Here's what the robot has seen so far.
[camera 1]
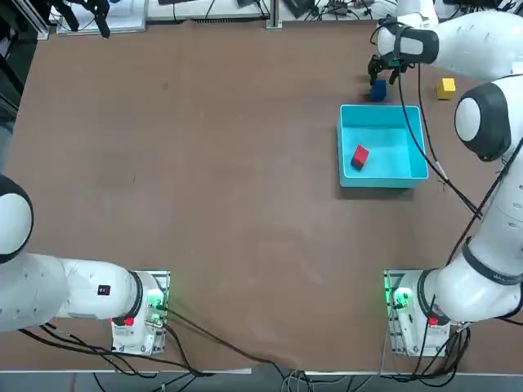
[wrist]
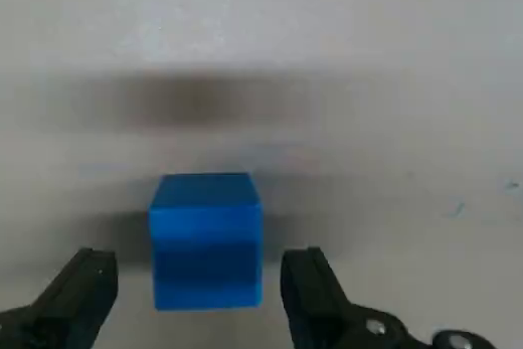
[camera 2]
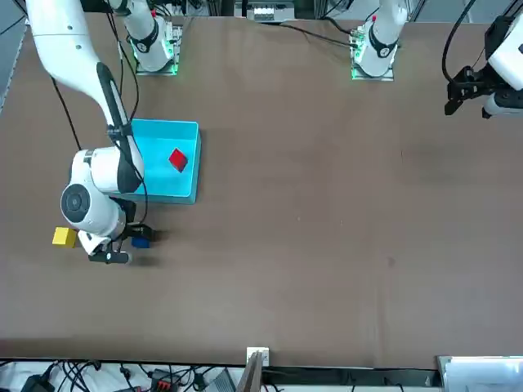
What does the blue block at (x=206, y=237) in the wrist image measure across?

Approx. 47 mm.

